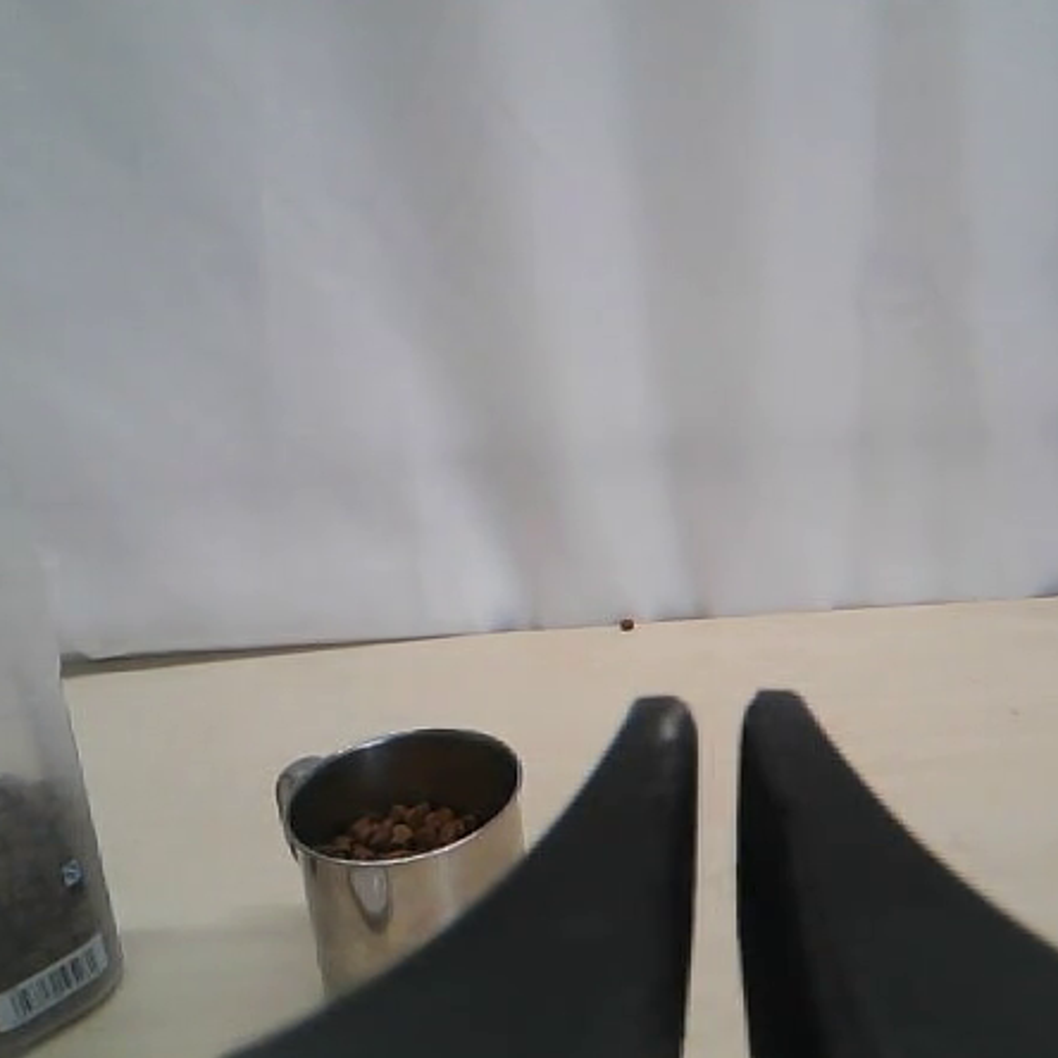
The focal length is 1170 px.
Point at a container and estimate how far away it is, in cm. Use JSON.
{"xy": [20, 951], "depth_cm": 40.6}
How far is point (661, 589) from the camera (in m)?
0.73
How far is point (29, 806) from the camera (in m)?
0.40
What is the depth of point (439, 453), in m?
0.68
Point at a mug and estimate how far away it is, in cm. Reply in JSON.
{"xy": [375, 909], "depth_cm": 38.8}
